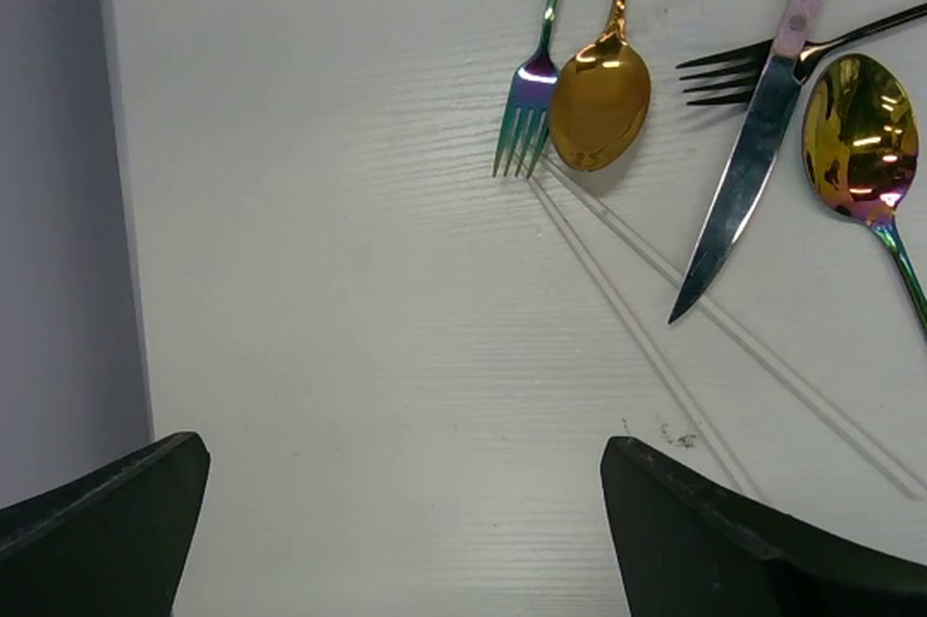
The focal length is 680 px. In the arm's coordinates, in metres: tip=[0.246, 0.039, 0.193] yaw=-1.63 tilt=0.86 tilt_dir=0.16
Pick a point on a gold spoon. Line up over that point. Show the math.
Gold spoon: at (601, 95)
Going straight down, the gripper lands at: (507, 390)
Error right in the picture ≈ 0.043 m
Error up in the picture ≈ 0.130 m
Picture right, in the arm's axes = (cos(yaw), sin(yaw)) = (cos(-1.63), sin(-1.63)) = (-0.059, -0.998)
Picture up, in the arm's axes = (-sin(yaw), cos(yaw)) = (0.998, -0.059)
Move = error right × picture right + error up × picture up = 0.043 × (-0.059, -0.998) + 0.130 × (0.998, -0.059) = (0.127, -0.051) m
Target = tip + move = (0.246, 0.039) + (0.127, -0.051) = (0.373, -0.012) m
Length of the move = √(0.127² + (-0.051)²) = 0.137 m
Lined up before the move (within 0.02 m)? 0.137 ≥ 0.02, so no
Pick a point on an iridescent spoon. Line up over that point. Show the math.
Iridescent spoon: at (857, 129)
Going straight down, the gripper lands at: (507, 390)
Error right in the picture ≈ 0.140 m
Error up in the picture ≈ 0.106 m
Picture right, in the arm's axes = (cos(yaw), sin(yaw)) = (cos(-1.63), sin(-1.63)) = (-0.059, -0.998)
Picture up, in the arm's axes = (-sin(yaw), cos(yaw)) = (0.998, -0.059)
Move = error right × picture right + error up × picture up = 0.140 × (-0.059, -0.998) + 0.106 × (0.998, -0.059) = (0.098, -0.146) m
Target = tip + move = (0.246, 0.039) + (0.098, -0.146) = (0.344, -0.107) m
Length of the move = √(0.098² + (-0.146)²) = 0.176 m
Lined up before the move (within 0.02 m)? 0.176 ≥ 0.02, so no
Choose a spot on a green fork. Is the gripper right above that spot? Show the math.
Green fork: at (525, 126)
Going straight down, the gripper lands at: (507, 390)
Error right in the picture ≈ 0.009 m
Error up in the picture ≈ 0.125 m
Picture right, in the arm's axes = (cos(yaw), sin(yaw)) = (cos(-1.63), sin(-1.63)) = (-0.059, -0.998)
Picture up, in the arm's axes = (-sin(yaw), cos(yaw)) = (0.998, -0.059)
Move = error right × picture right + error up × picture up = 0.009 × (-0.059, -0.998) + 0.125 × (0.998, -0.059) = (0.124, -0.016) m
Target = tip + move = (0.246, 0.039) + (0.124, -0.016) = (0.370, 0.023) m
Length of the move = √(0.124² + (-0.016)²) = 0.125 m
Lined up (within 0.02 m)? 0.125 ≥ 0.02, so no
